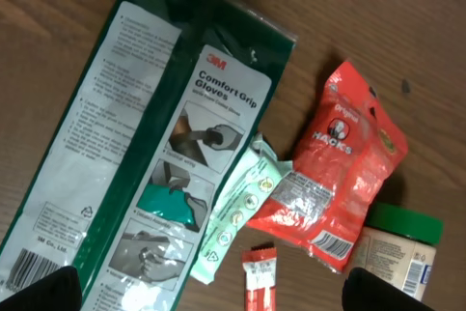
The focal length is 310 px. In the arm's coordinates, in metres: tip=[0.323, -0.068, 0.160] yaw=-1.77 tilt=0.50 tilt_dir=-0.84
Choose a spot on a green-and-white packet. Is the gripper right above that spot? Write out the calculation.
Green-and-white packet: at (258, 174)
Where the gripper would land: (148, 209)
Gap right in the image ≈ 0.089 m
Gap up in the image ≈ 0.024 m
Image right, in the arm's axes = (cos(yaw), sin(yaw)) = (cos(-1.77), sin(-1.77)) = (-0.198, -0.980)
Image up, in the arm's axes = (-sin(yaw), cos(yaw)) = (0.980, -0.198)
Move = gap right × image right + gap up × image up = 0.089 × (-0.198, -0.980) + 0.024 × (0.980, -0.198) = (0.006, -0.092) m
Target = tip + move = (0.323, -0.068) + (0.006, -0.092) = (0.329, -0.160) m
Length of the move = √(0.006² + (-0.092)²) = 0.092 m
Lined up (within 0.02 m)? 0.092 ≥ 0.02, so no
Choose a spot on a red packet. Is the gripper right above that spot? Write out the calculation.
Red packet: at (260, 259)
Where the gripper would land: (148, 209)
Gap right in the image ≈ 0.103 m
Gap up in the image ≈ -0.055 m
Image right, in the arm's axes = (cos(yaw), sin(yaw)) = (cos(-1.77), sin(-1.77)) = (-0.198, -0.980)
Image up, in the arm's axes = (-sin(yaw), cos(yaw)) = (0.980, -0.198)
Move = gap right × image right + gap up × image up = 0.103 × (-0.198, -0.980) + (-0.055) × (0.980, -0.198) = (-0.074, -0.090) m
Target = tip + move = (0.323, -0.068) + (-0.074, -0.090) = (0.249, -0.158) m
Length of the move = √((-0.074)² + (-0.090)²) = 0.117 m
Lined up (within 0.02 m)? 0.117 ≥ 0.02, so no
